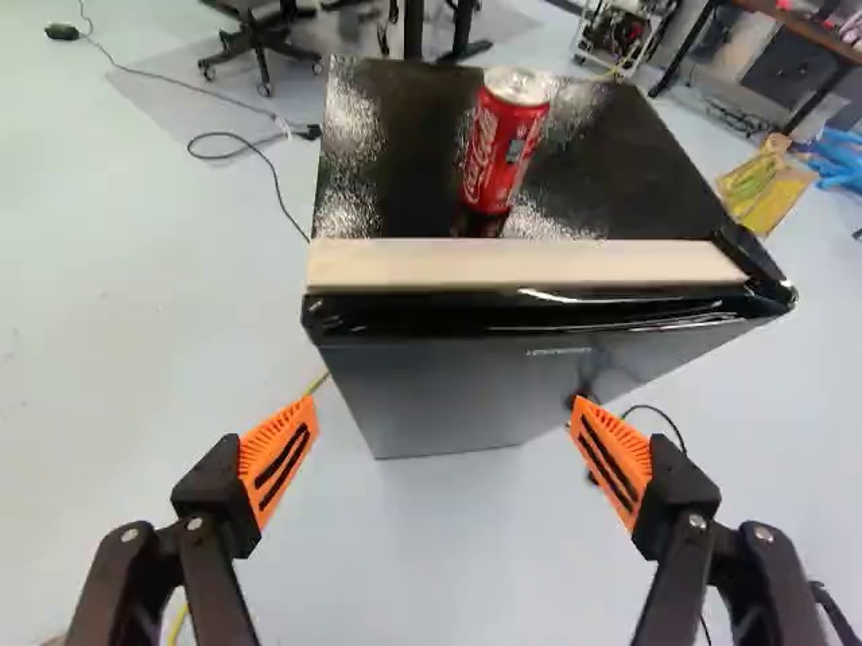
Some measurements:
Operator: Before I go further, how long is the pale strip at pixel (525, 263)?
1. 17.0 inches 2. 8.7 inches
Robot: 1.
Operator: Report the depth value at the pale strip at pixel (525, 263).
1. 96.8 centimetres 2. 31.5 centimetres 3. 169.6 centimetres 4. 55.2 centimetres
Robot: 2.
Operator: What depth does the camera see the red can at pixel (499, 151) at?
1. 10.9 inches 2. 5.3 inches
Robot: 1.
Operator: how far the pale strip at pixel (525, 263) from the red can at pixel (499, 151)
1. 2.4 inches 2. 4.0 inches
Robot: 2.
